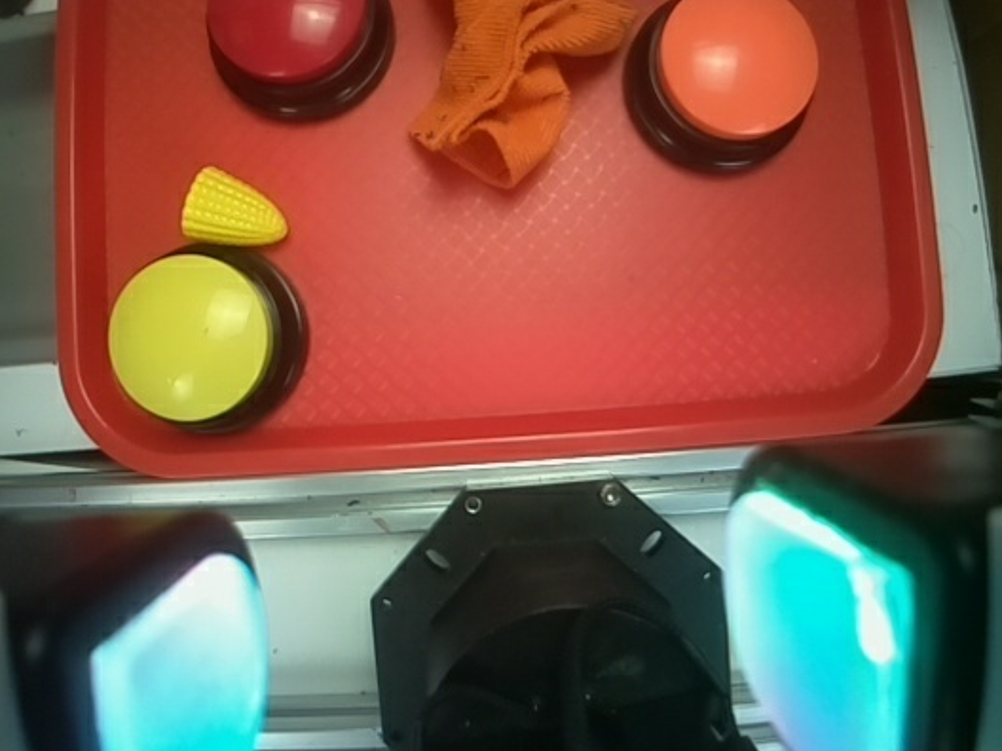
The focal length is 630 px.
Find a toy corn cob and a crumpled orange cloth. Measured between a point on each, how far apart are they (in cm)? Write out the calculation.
Toy corn cob: at (230, 211), depth: about 27.0 cm
Crumpled orange cloth: at (511, 36), depth: about 23.4 cm
Difference across the image: about 13.5 cm
Depth difference = 27.0 - 23.4 = 3.6 cm
Distance = sqrt(difference across the image^2 + depth difference^2) = sqrt(13.5^2 + 3.6^2) = 14.0 cm
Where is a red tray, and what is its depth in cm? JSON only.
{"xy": [585, 334], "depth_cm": 29.5}
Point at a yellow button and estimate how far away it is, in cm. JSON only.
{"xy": [192, 338], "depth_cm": 24.8}
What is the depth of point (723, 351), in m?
0.296
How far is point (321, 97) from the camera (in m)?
0.285
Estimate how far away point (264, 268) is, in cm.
27.5
